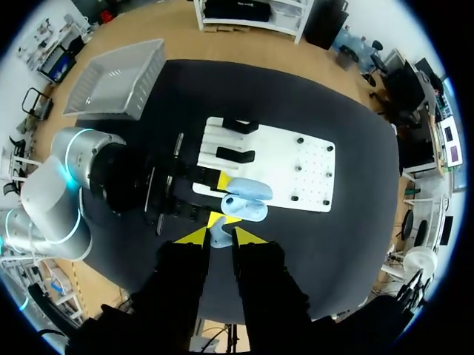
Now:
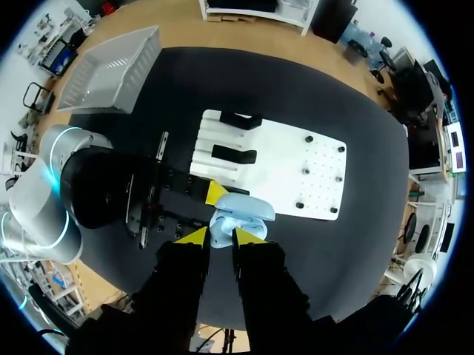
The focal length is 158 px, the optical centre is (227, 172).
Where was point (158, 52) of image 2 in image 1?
[163, 63]
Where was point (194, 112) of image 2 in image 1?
[198, 118]
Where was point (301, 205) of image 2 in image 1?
[296, 198]
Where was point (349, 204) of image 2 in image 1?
[341, 198]
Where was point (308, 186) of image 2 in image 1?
[301, 181]
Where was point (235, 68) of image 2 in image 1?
[233, 79]
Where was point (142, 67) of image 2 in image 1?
[149, 77]
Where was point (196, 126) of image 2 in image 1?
[201, 131]
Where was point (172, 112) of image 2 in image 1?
[178, 119]
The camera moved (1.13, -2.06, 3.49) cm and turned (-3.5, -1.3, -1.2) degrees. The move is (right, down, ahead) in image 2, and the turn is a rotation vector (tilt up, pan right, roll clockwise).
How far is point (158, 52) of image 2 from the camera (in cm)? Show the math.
Match in image 1: (163, 63)
Lens distortion: too large to triangulate
Estimated depth ≈ 28.8 cm
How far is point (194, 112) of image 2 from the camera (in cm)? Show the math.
Match in image 1: (198, 118)
Lens distortion: too large to triangulate
Estimated depth ≈ 27.7 cm
